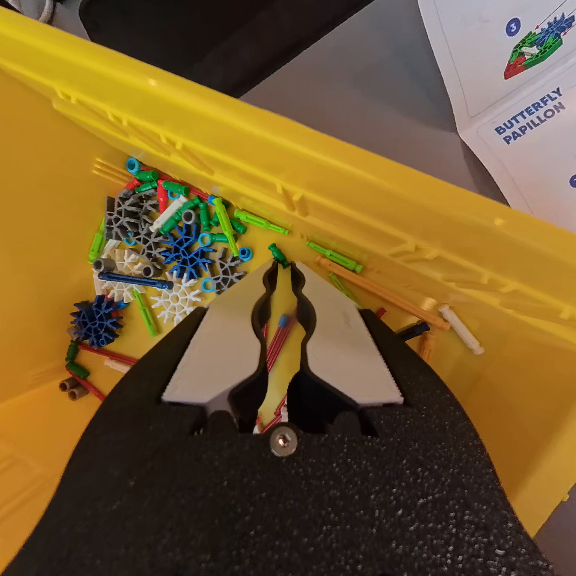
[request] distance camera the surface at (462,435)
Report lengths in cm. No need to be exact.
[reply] 6 cm.
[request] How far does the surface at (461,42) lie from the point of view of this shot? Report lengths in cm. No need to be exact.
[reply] 12 cm.
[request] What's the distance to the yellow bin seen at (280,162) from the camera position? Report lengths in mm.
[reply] 65 mm.
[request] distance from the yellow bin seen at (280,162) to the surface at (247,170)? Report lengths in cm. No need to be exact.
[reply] 2 cm.
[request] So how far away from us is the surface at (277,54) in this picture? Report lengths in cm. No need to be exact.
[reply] 15 cm.
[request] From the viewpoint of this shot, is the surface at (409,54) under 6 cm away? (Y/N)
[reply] N.
